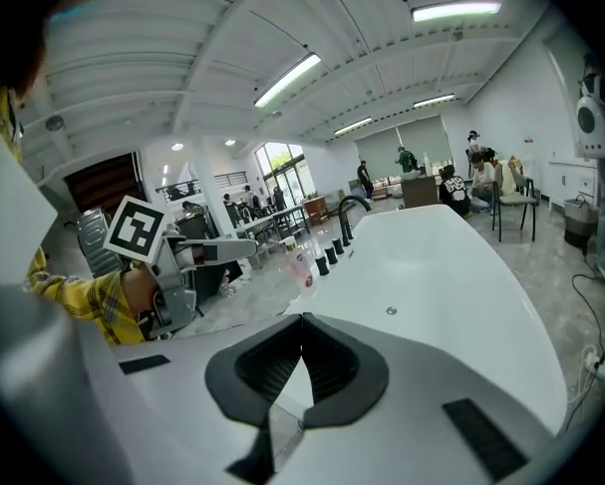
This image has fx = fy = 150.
Input: Tell me the distance between the camera and the bottle at (300, 266). [meters] Tell me briefly.
Output: The bottle at (300, 266) sits 0.529 m from the camera.
Input: Please tell me the depth of the spot at pixel (214, 242) as seen from the camera. [meters] Answer in a sentence.
Output: The z-distance from the camera to the spot at pixel (214, 242) is 0.178 m.
Input: camera to the spot at pixel (181, 239) distance pls
[meters] Answer in a sentence.
Output: The distance between the lens and the spot at pixel (181, 239) is 0.153 m.
Input: distance from camera to the spot at pixel (302, 114)? [meters] Answer in a sentence.
Output: The camera sees the spot at pixel (302, 114) at a depth of 2.992 m.
Input: Which is closer to the camera if you compare the spot at pixel (321, 223) and the spot at pixel (197, 165)? Answer in a sentence.
Output: Of the spot at pixel (321, 223) and the spot at pixel (197, 165), the one in front from the camera's view is the spot at pixel (197, 165).
Input: The spot at pixel (190, 302) — depth? [meters] Answer in a sentence.
Output: Looking through the camera, the spot at pixel (190, 302) is about 0.166 m away.
Input: Check: the spot at pixel (428, 174) nearer than 3 m to camera?
Output: yes
